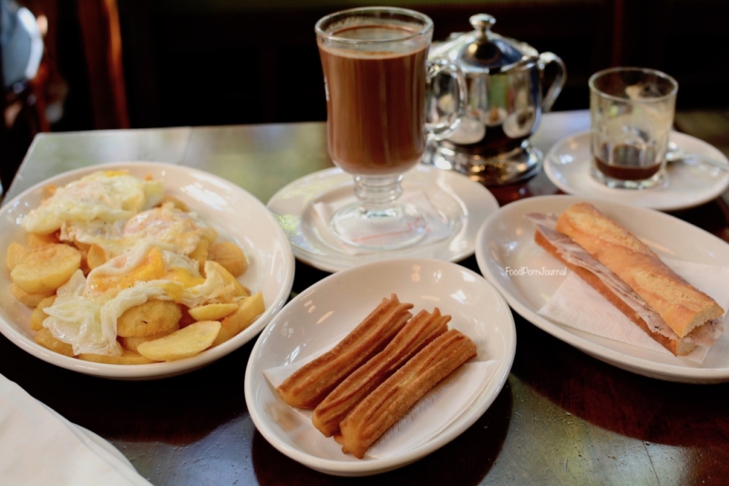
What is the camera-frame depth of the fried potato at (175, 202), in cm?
62.3
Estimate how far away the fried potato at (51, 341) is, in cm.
49.2
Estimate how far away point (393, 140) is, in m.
0.607
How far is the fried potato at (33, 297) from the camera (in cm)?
53.5
